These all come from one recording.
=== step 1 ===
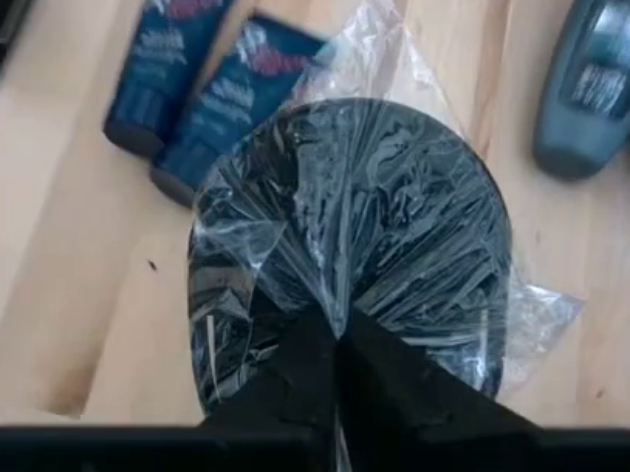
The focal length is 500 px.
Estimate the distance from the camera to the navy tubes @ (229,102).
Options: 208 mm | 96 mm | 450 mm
208 mm
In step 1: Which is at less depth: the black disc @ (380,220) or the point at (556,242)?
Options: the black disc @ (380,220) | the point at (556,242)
the black disc @ (380,220)
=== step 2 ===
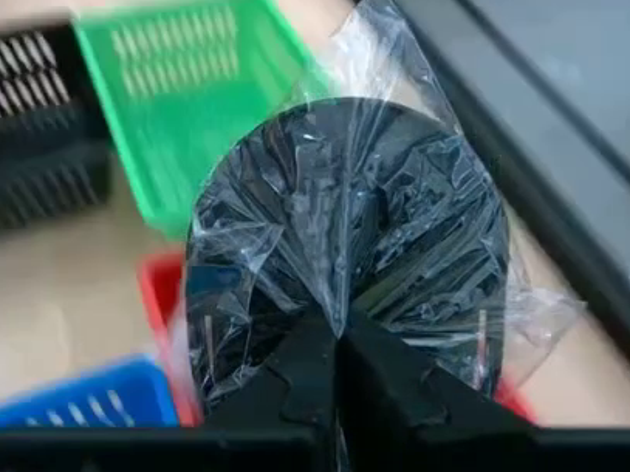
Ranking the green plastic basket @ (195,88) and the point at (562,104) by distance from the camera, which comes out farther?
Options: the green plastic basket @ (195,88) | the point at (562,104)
the point at (562,104)
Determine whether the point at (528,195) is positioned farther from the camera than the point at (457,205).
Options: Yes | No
Yes
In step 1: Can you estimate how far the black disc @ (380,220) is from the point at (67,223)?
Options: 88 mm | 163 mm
163 mm
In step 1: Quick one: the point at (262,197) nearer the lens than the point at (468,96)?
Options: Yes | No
Yes
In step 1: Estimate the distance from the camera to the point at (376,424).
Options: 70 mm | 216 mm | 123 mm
70 mm
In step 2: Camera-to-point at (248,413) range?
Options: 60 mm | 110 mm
60 mm
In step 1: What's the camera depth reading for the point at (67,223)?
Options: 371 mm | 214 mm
214 mm
